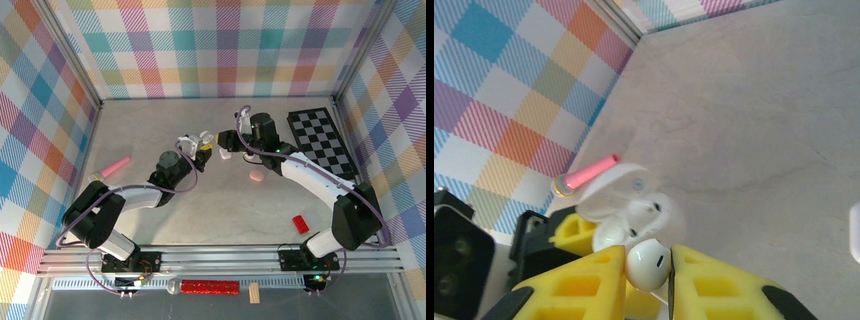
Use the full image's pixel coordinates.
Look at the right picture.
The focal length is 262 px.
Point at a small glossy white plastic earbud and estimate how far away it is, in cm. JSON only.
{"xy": [647, 260], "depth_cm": 8.0}
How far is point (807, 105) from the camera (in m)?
0.322
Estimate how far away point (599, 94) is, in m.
0.741
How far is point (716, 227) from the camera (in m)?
0.334
